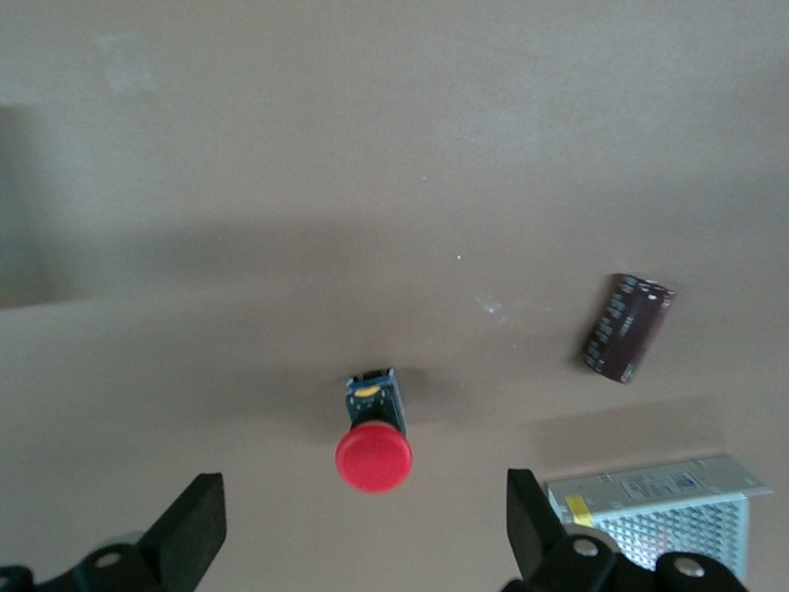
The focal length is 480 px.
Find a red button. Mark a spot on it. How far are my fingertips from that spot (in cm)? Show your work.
Where the fingertips would meet: at (368, 482), depth ≈ 16.4 cm
Red button: at (374, 456), depth ≈ 23.8 cm
Forward = object depth − fingertip depth = 23.8 − 16.4 = 7.4 cm
Right of the fingertips ≈ -0.2 cm
Down from the fingertips ≈ 1.5 cm
Distance = √(forward² + right² + down²) = √(7.4² + (-0.2)² + 1.5²) = 7.6 cm
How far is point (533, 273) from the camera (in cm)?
29.0
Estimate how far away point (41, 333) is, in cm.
29.0
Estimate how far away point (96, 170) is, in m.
0.266
